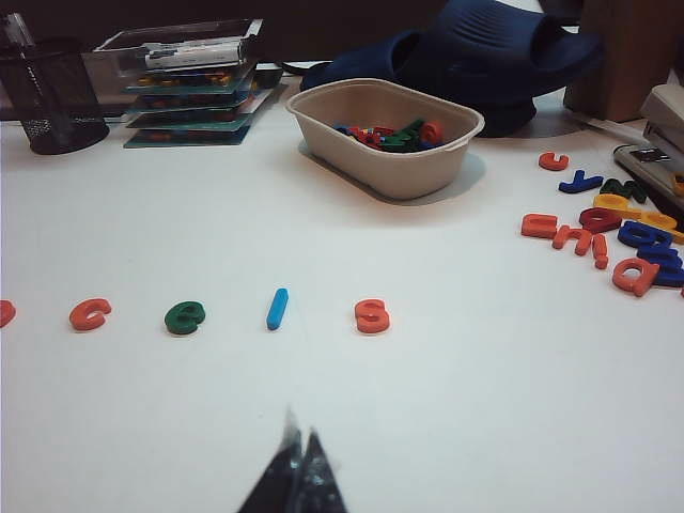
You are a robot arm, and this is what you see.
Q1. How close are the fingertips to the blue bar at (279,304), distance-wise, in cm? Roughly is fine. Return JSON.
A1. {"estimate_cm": 21}

